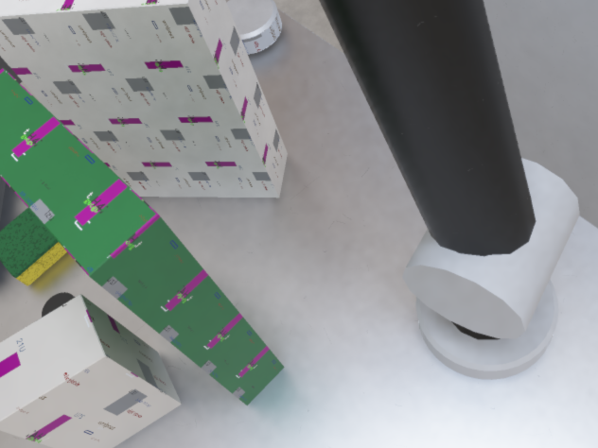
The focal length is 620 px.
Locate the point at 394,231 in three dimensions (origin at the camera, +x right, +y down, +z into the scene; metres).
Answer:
(0.101, 0.007, 0.657)

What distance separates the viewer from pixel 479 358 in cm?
53.7

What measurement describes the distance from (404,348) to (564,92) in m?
0.507

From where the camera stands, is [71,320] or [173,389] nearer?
[71,320]

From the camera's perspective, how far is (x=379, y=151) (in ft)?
2.334

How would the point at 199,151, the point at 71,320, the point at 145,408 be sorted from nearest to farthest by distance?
the point at 71,320
the point at 145,408
the point at 199,151

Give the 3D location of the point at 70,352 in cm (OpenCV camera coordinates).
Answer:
(-17.8, 10.0, 49.3)

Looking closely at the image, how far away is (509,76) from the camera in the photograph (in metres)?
0.959

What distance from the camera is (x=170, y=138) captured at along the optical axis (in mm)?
637

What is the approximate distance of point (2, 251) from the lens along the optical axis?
72.4 centimetres

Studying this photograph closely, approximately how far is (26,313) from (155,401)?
22.3 cm

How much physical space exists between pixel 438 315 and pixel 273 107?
352 mm

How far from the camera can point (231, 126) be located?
1.978 ft

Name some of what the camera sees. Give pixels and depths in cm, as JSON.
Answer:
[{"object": "can", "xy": [255, 21], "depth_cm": 81.3}, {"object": "box", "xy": [75, 382], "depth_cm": 49.1}]

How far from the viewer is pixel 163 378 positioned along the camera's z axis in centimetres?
60.6

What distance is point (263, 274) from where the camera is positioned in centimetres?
66.6

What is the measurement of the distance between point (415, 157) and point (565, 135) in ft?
2.292
